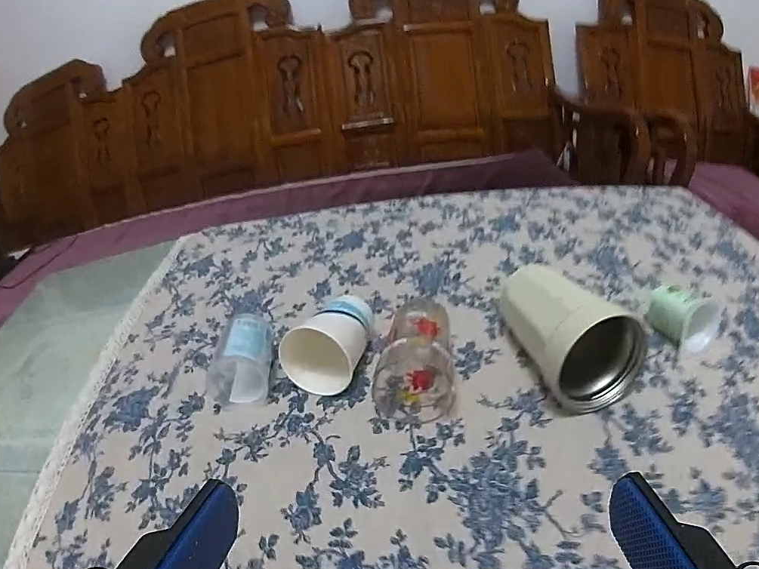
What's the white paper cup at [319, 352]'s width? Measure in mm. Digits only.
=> 63
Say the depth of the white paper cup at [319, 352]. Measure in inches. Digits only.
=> 15.6
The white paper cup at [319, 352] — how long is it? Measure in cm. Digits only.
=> 9.6
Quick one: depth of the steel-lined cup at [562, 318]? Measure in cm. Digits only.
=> 35.0
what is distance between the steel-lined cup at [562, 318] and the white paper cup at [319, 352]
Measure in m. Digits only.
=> 0.206
